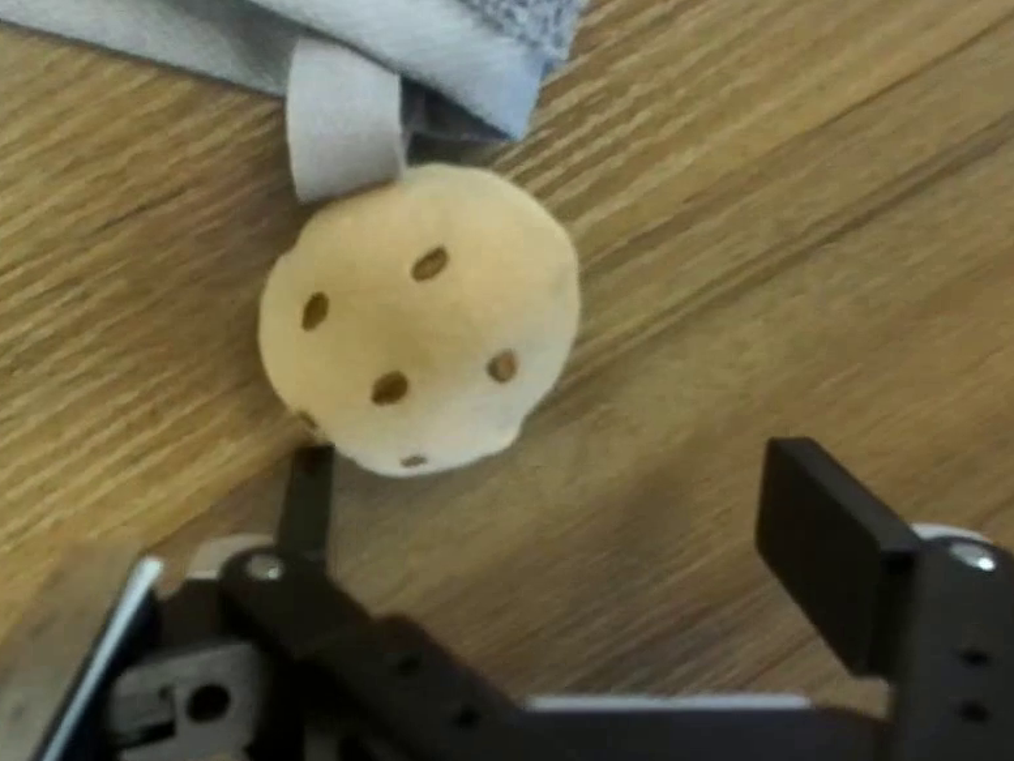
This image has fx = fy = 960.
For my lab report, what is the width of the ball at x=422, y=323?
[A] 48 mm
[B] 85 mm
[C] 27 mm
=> [A] 48 mm
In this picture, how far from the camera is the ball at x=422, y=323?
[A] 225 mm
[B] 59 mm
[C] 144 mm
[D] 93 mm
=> [C] 144 mm
